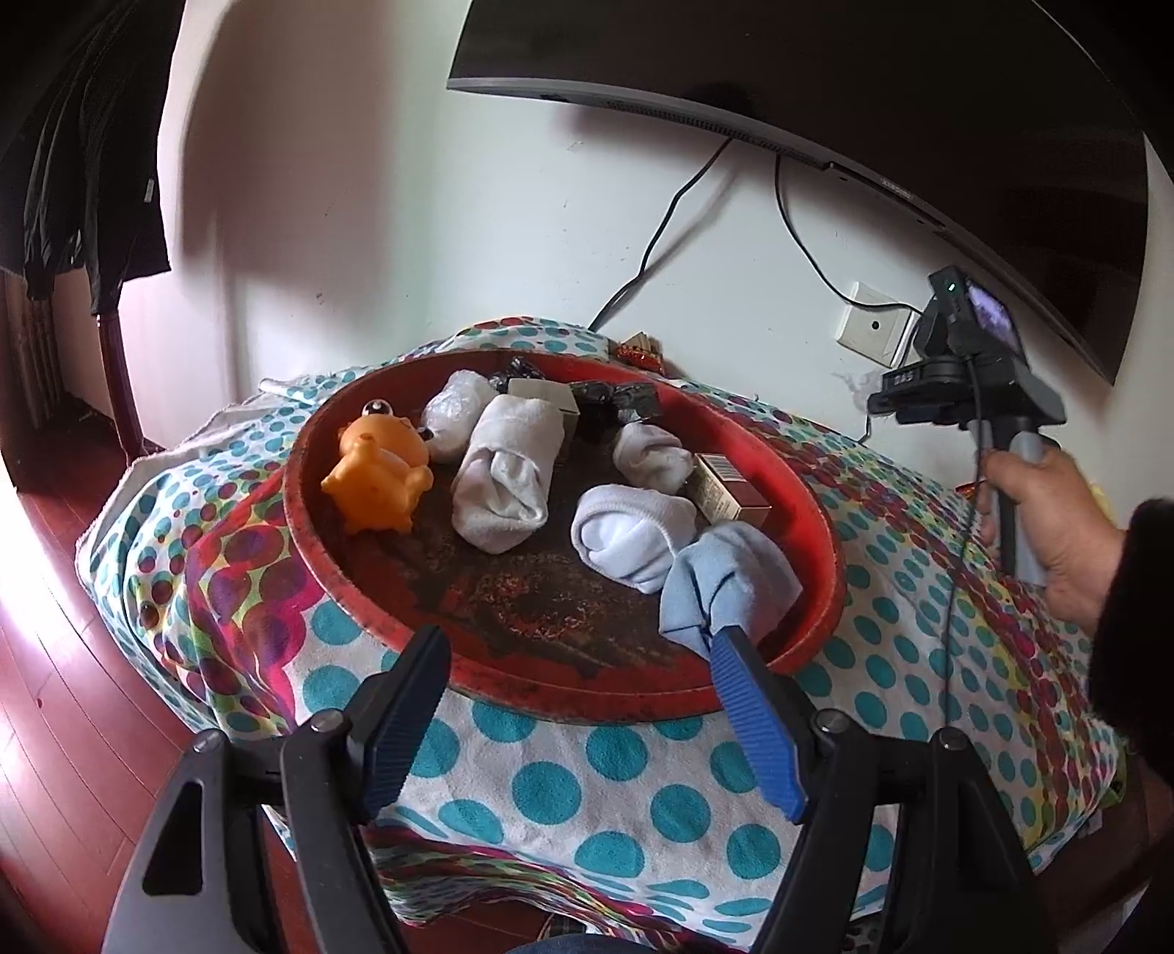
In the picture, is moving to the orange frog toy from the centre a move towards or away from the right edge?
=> away from
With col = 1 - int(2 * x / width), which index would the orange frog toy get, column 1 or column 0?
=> column 1
